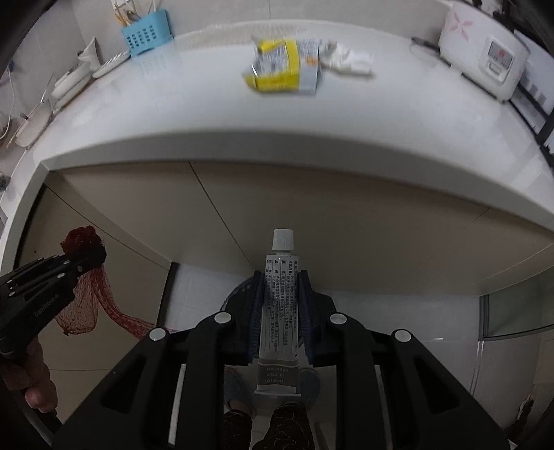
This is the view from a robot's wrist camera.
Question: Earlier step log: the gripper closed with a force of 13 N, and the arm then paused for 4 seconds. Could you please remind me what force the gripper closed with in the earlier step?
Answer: The gripper closed with a force of 13 N.

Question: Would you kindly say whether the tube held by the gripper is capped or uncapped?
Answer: It is capped.

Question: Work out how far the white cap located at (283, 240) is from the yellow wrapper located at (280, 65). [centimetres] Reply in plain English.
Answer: Looks like 17.2 centimetres.

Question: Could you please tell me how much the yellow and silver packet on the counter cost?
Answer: Sorry, I can't tell from the photo.

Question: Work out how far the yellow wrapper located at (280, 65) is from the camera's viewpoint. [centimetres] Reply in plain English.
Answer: Looks like 16.9 centimetres.

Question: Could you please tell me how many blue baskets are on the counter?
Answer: There is one blue basket on the counter.

